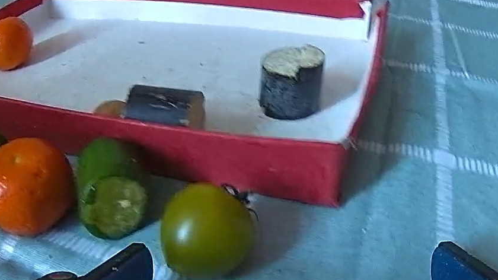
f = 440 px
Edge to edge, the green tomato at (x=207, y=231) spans 0.03 m.
